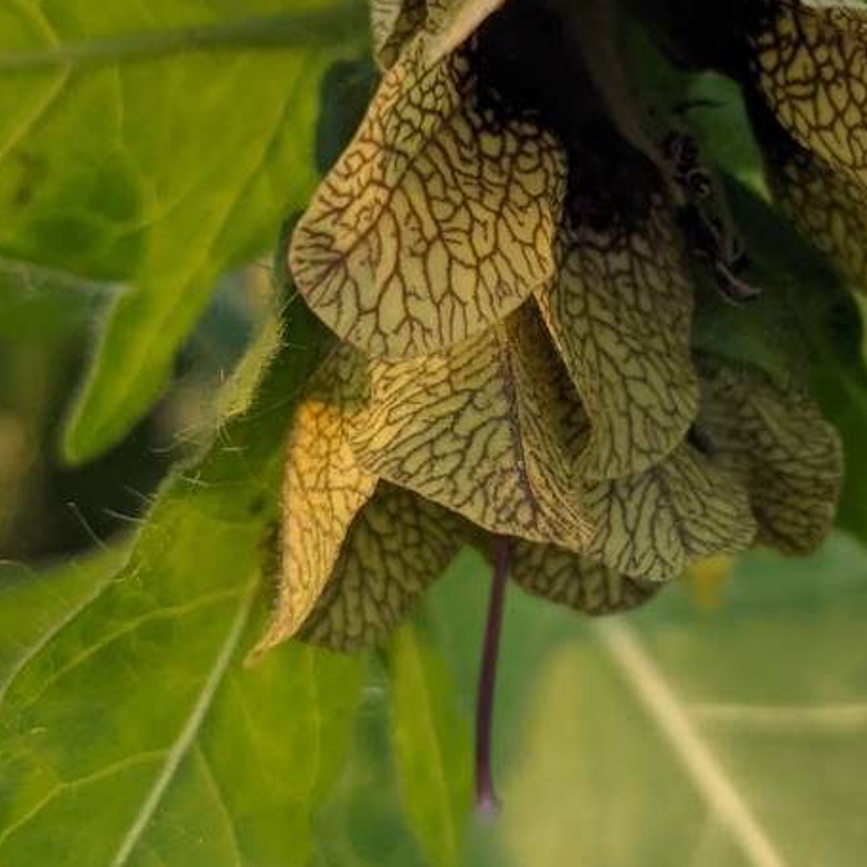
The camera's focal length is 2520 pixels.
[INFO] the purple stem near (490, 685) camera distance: 0.142 m
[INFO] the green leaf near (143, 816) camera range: 0.127 m
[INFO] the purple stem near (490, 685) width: 0.001 m
